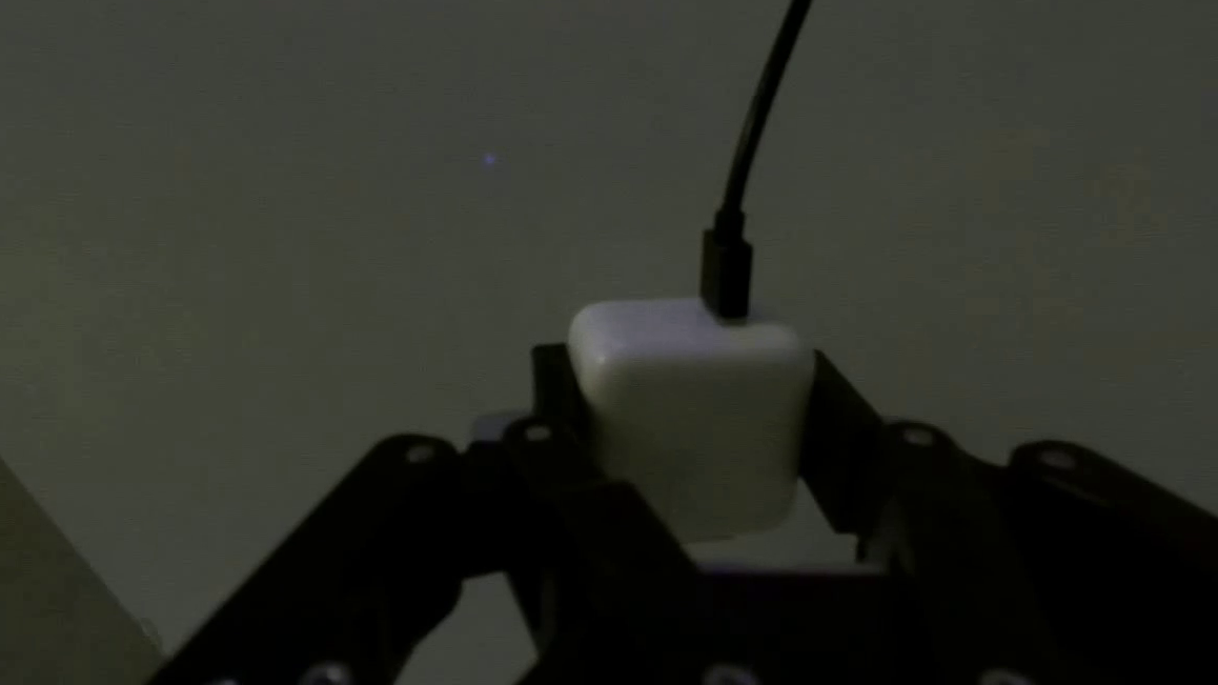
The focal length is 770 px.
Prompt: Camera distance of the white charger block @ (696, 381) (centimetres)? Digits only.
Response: 14.7

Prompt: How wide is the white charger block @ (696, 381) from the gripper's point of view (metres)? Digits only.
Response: 0.042

